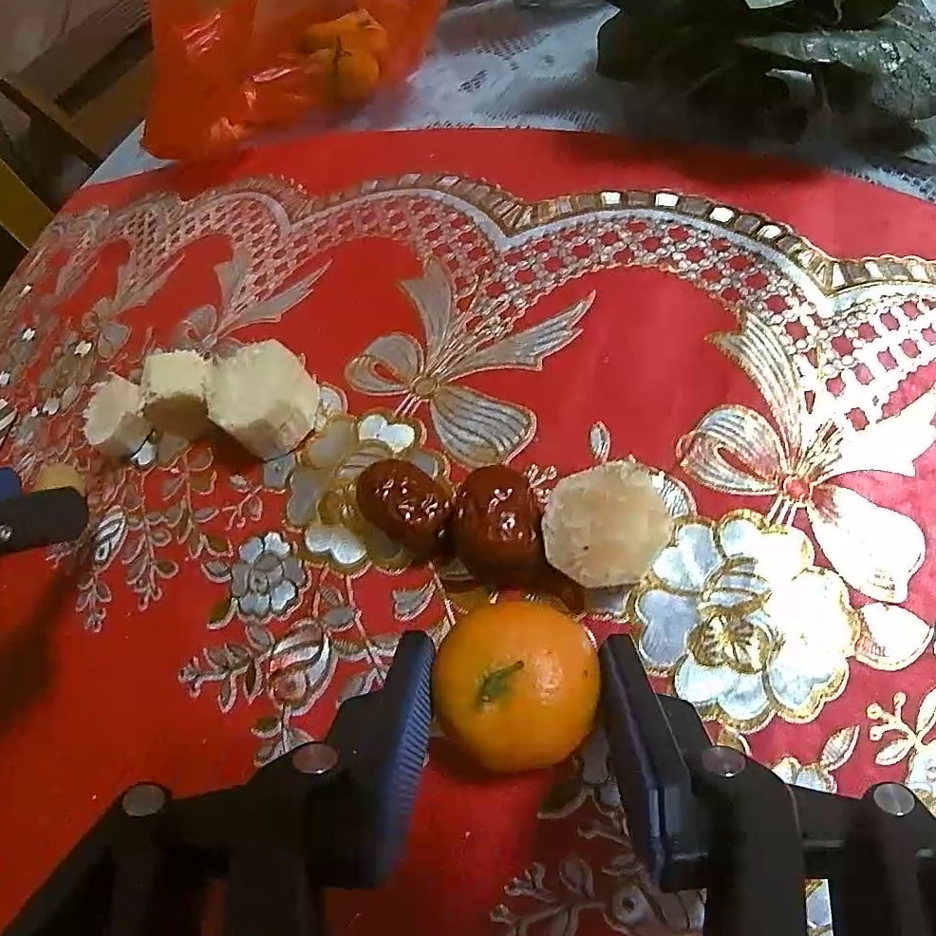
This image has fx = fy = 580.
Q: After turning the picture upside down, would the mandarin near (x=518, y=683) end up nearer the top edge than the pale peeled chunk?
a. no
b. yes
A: b.
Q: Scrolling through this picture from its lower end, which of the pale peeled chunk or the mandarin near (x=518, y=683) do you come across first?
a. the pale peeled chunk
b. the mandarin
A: b.
